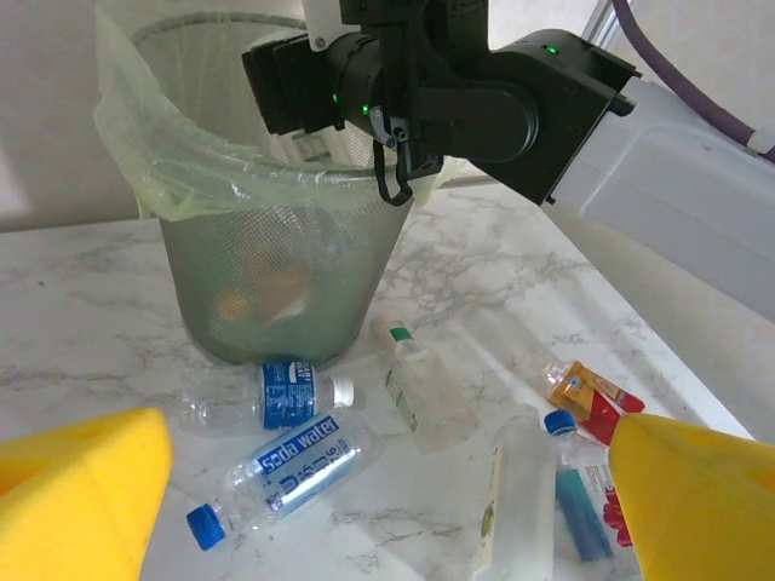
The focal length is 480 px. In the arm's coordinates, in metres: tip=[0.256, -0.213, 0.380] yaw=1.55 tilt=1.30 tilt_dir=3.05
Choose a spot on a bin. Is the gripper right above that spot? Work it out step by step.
Bin: at (242, 254)
Where the gripper would land: below the picture
Gap right in the picture ~ -0.075 m
Gap up in the picture ~ 0.228 m
Picture right, in the arm's axes = (cos(yaw), sin(yaw)) = (cos(1.55), sin(1.55)) = (0.021, 1.000)
Picture up, in the arm's axes = (-sin(yaw), cos(yaw)) = (-1.000, 0.021)
Move = gap right * picture right + gap up * picture up = -0.075 * (0.021, 1.000) + 0.228 * (-1.000, 0.021) = (-0.230, -0.070) m
Goal = tip + move = (0.256, -0.213) + (-0.230, -0.070) = (0.026, -0.283) m
Distance to move = sqrt((-0.230)**2 + (-0.070)**2) = 0.240 m
Lined up (within 0.02 m)? 0.240 >= 0.02, so no
